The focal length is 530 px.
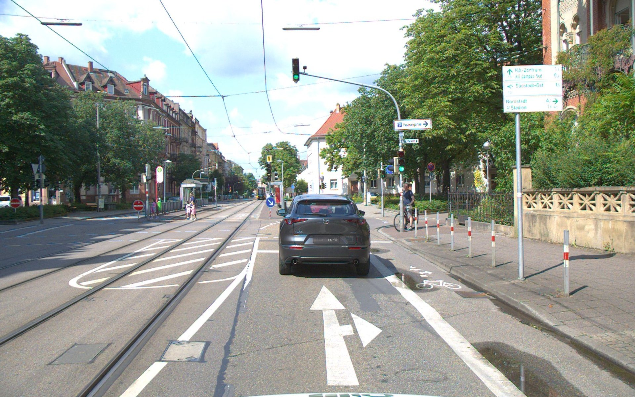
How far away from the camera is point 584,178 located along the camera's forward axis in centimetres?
1285

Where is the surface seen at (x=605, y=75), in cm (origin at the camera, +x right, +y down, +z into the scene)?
(946, -383, 1789)

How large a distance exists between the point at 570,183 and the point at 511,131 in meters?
3.68

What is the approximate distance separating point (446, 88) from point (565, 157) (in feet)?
54.6

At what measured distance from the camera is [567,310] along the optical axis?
22.9 feet

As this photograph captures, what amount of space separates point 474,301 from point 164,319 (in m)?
4.39

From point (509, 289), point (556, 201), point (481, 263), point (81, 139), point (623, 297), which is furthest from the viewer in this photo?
point (81, 139)

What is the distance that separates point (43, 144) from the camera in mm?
39451

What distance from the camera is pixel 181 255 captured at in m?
13.3

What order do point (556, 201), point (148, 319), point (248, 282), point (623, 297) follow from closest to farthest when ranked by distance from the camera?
1. point (148, 319)
2. point (623, 297)
3. point (248, 282)
4. point (556, 201)

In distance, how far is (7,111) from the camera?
1507 inches

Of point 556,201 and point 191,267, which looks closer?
point 191,267

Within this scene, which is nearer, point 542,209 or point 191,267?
point 191,267

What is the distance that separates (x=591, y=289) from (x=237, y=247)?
9777 mm

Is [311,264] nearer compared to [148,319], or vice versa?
[148,319]

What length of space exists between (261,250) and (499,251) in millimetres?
6175

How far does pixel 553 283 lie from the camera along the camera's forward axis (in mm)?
8564

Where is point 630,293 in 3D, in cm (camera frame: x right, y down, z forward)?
(434, 132, 753)

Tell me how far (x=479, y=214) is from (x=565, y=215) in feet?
21.9

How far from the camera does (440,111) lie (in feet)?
93.8

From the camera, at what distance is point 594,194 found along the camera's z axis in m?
12.5

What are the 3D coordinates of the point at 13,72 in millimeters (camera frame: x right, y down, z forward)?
(-24189, -9131, 41789)

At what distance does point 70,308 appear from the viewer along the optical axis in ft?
24.1
